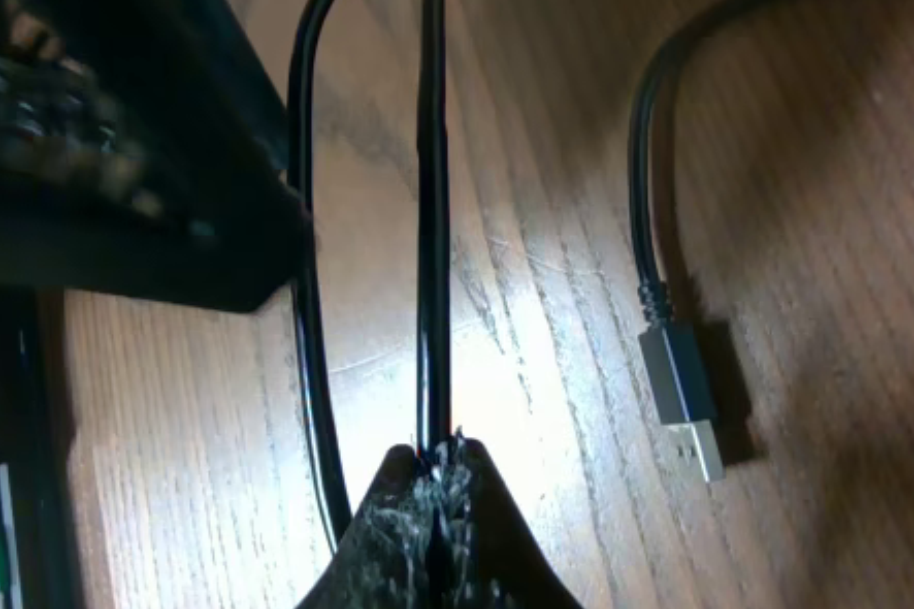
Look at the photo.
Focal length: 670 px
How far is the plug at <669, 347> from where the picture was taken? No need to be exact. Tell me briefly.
6in from the camera.

